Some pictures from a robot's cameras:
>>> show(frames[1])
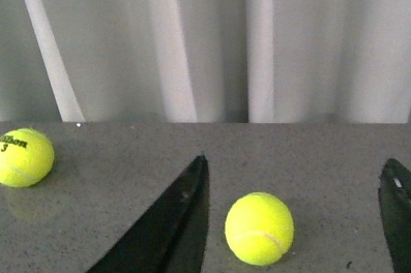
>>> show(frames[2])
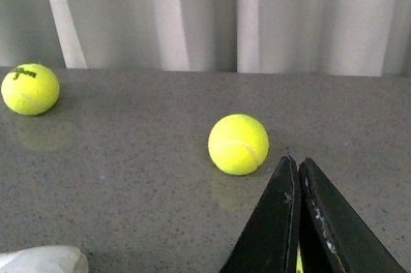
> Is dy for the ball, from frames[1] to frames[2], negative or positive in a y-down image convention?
Negative
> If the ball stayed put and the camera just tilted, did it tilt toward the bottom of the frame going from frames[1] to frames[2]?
Yes
